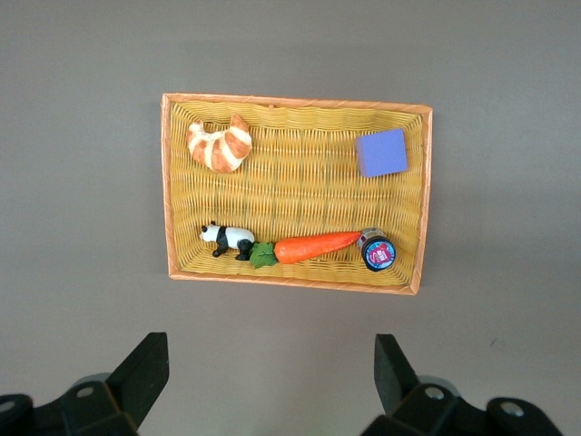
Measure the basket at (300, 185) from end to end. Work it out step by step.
True size: about 39.8 cm
Endpoints: (163, 187), (428, 199)
Size in pixels = sqrt((428 - 163)^2 + (199 - 187)^2) = 265 px
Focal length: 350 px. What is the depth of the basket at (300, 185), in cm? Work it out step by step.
Distance = focal length * true size / size in pixels = 350 * 39.8 / 265 = 52.6 cm
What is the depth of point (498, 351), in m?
0.620
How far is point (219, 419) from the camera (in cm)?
66.6
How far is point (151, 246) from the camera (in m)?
0.614
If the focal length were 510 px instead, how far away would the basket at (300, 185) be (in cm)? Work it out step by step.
Distance = focal length * true size / size in pixels = 510 * 39.8 / 265 = 76.6 cm
